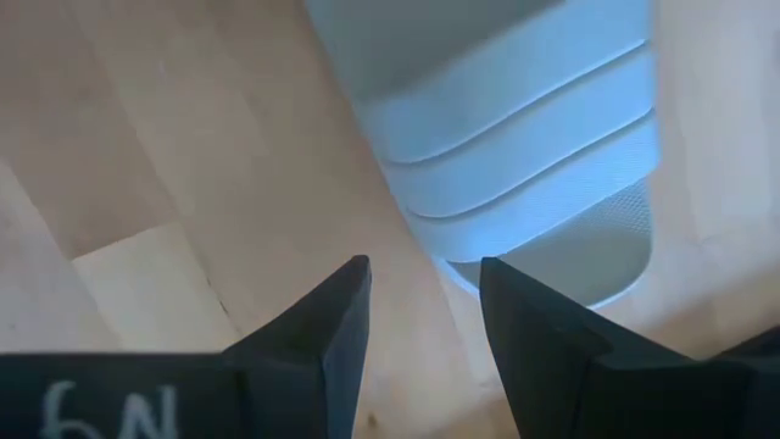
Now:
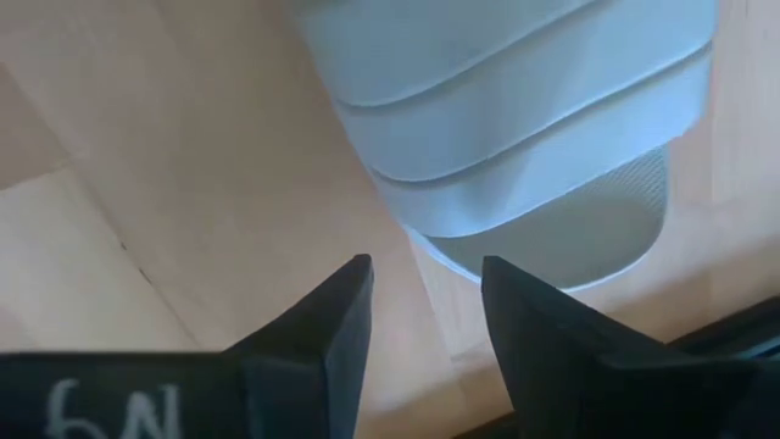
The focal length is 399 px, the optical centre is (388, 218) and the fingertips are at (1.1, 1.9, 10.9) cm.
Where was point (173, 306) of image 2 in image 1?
[243, 333]
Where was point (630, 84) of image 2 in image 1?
[601, 139]
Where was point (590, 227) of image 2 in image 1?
[589, 255]
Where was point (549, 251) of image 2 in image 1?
[556, 277]
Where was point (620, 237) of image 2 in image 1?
[616, 263]
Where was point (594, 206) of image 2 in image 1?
[587, 239]
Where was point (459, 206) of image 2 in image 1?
[475, 234]
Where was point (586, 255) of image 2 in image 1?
[589, 279]
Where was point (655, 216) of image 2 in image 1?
[643, 245]
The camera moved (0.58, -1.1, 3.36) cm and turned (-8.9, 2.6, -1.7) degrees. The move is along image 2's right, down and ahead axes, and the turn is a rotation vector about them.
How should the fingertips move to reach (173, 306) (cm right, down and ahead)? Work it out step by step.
Same point in image 1: (243, 333)
Lens distortion: small
With the camera's turn undone = (243, 333) rotated by (8.9, -2.6, 1.7) degrees = (225, 265)
Shift in x = 225 - 173 = 52 px
Pixels from centre = 225 - 388 = -163 px
Depth = (focal length * move right - pixels from centre * move ahead) / shift = (399 * 0.58 - (-163) * 3.36) / 52 = (231.42 - (-547.68)) / 52 = 779.1 / 52 = 15.0 cm
Right of the camera = (x - centre x) * depth / focal length = (173 - 388) * 15.0 / 399 = -8.1 cm
Down from the camera = (y - centre y) * depth / focal length = (306 - 218) * 15.0 / 399 = 3.3 cm
From the fingertips = (right, down, depth) - fingertips = (-8.1, 3.3, 15.0) - (1.1, 1.9, 10.9) = (-9.2, 1.4, 4.1) cm
Would closing now pinch that exact spot? no
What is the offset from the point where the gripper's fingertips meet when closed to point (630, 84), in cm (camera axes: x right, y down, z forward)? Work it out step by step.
Same point in image 1: (601, 139)
Lens distortion: small
With the camera's turn undone = (601, 139) rotated by (8.9, -2.6, 1.7) degrees = (590, 81)
Shift in x = 590 - 630 = -40 px
Pixels from centre = 590 - 388 = 202 px
Depth = (focal length * move right - pixels from centre * move ahead) / shift = (399 * 0.58 - 202 * 3.36) / (-40) = (231.42 - 678.72) / (-40) = -447.3 / (-40) = 11.2 cm
Right of the camera = (x - centre x) * depth / focal length = (630 - 388) * 11.2 / 399 = 6.8 cm
Down from the camera = (y - centre y) * depth / focal length = (84 - 218) * 11.2 / 399 = -3.8 cm
From the fingertips = (right, down, depth) - fingertips = (6.8, -3.8, 11.2) - (1.1, 1.9, 10.9) = (5.7, -5.7, 0.3) cm
Would closing now pinch that exact spot? no
